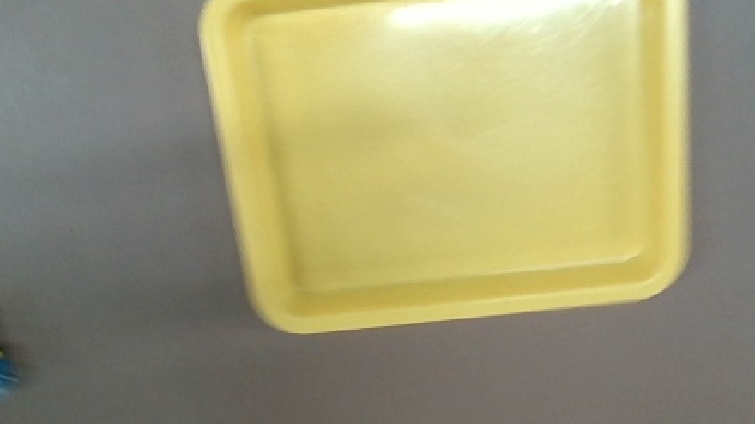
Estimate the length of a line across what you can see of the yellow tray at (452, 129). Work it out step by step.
Real size ≈ 33.5 cm
Opposite edges: (224, 164), (684, 108)
Apparent size = √((684 − 224)² + (164 − 108)²) = 463 px
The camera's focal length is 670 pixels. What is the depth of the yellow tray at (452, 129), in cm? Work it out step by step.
Depth = focal length × real size ÷ apparent size = 670 × 33.5 ÷ 463 = 48.5 cm
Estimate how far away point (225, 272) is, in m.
0.540
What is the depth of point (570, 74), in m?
0.488
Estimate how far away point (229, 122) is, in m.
0.478
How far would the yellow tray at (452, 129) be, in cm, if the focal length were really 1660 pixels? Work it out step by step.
Depth = focal length × real size ÷ apparent size = 1660 × 33.5 ÷ 463 = 120.1 cm
